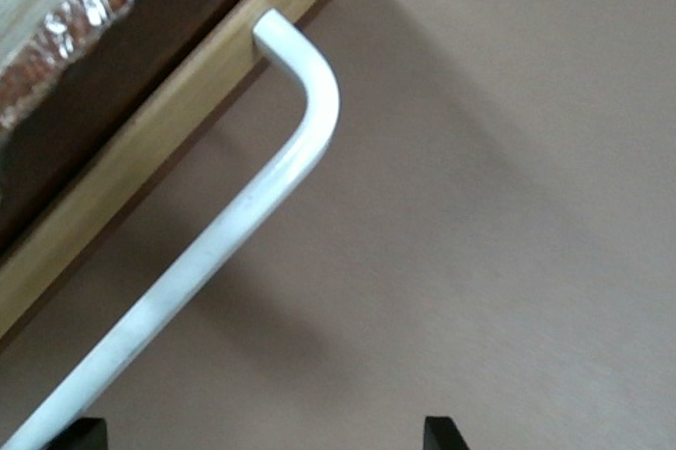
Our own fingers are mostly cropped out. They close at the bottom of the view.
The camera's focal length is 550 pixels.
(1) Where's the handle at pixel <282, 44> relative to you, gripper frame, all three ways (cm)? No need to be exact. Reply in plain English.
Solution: The displacement from the fingertips to the handle at pixel <282, 44> in the end-effector frame is 1 cm right, 11 cm up and 2 cm back.
